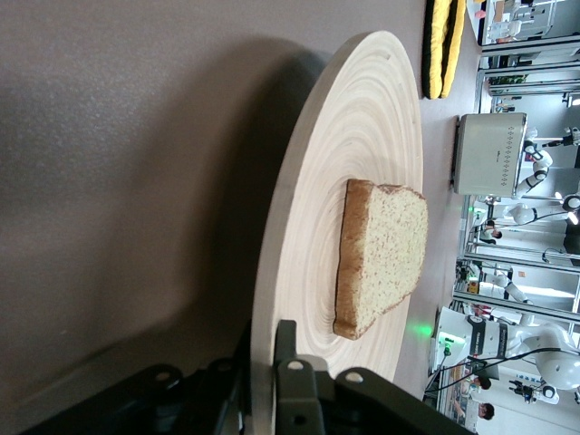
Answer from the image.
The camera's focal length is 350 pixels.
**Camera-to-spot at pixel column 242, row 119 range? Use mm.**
approximately 171 millimeters

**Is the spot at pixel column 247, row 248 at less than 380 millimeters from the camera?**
yes

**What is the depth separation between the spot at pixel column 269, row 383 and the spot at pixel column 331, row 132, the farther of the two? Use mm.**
approximately 72 millimeters

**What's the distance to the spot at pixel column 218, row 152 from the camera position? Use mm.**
approximately 159 millimeters

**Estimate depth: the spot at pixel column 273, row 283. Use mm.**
approximately 119 millimeters

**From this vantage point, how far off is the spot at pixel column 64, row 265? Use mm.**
approximately 105 millimeters

